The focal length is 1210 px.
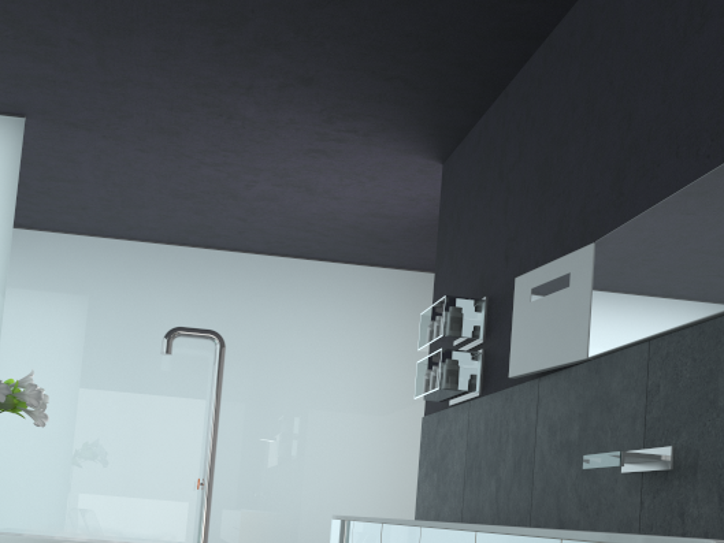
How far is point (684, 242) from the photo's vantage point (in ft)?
15.0

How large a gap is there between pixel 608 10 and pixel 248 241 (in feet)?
22.8

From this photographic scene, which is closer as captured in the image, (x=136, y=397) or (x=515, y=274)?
(x=515, y=274)

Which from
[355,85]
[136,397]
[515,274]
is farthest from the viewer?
[136,397]

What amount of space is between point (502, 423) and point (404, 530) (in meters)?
1.44

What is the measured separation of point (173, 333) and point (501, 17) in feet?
20.0

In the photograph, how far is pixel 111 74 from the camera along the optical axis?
7.93 meters

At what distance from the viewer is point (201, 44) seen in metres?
7.33

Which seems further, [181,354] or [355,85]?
[181,354]

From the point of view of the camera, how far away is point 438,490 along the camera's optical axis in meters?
8.12

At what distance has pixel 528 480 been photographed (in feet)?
20.2

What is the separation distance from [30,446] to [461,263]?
19.2 feet

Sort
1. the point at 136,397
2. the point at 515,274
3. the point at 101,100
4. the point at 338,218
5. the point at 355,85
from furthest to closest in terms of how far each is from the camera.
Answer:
1. the point at 136,397
2. the point at 338,218
3. the point at 101,100
4. the point at 355,85
5. the point at 515,274

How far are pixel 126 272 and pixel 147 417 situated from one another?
5.04ft

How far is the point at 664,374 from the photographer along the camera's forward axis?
15.2 feet

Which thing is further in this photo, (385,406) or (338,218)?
(385,406)

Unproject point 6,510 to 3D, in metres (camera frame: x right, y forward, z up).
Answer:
(-3.60, 11.98, -2.42)

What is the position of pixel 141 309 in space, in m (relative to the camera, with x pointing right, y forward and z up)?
(-2.30, 12.59, -0.40)

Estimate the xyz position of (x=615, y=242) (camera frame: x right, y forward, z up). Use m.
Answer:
(1.08, 5.29, 0.12)

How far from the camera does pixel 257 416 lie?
1257 cm

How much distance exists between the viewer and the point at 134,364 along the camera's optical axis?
491 inches

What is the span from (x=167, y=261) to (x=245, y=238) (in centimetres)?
100

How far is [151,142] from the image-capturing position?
9.33m
